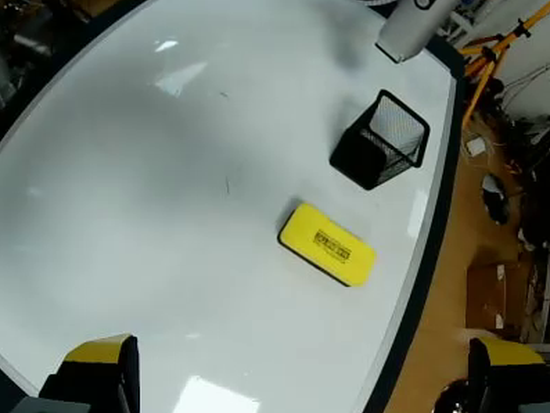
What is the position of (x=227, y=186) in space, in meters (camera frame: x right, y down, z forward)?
(-0.053, -0.023, 0.328)

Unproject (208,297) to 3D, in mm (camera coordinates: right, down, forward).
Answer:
(-70, 93, 288)

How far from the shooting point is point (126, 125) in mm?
314

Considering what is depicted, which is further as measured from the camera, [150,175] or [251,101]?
[251,101]

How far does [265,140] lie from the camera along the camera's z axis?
357 millimetres

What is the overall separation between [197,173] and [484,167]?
6.756 ft

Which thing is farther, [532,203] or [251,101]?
[532,203]

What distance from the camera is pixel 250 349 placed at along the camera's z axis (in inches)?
11.13

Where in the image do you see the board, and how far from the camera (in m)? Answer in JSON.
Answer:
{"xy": [304, 355], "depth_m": 0.295}

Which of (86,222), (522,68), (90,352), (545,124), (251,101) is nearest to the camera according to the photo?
(90,352)

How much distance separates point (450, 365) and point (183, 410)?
60.51 inches

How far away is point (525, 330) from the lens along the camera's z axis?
1.392 meters

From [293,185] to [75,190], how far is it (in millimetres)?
261

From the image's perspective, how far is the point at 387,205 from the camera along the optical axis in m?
0.379

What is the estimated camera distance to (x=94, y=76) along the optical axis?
0.318 m

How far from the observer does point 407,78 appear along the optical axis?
1.575ft

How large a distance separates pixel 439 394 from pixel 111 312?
160.9 cm

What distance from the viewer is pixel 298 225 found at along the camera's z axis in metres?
0.315
